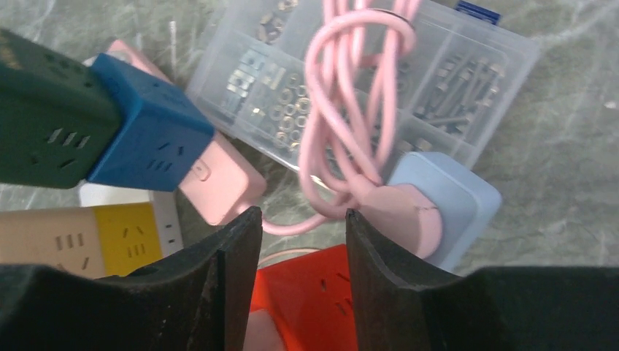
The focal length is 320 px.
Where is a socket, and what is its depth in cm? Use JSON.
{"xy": [60, 118], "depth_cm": 13.8}
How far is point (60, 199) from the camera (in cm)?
32.9
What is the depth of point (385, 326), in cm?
6.6
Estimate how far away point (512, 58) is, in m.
0.206
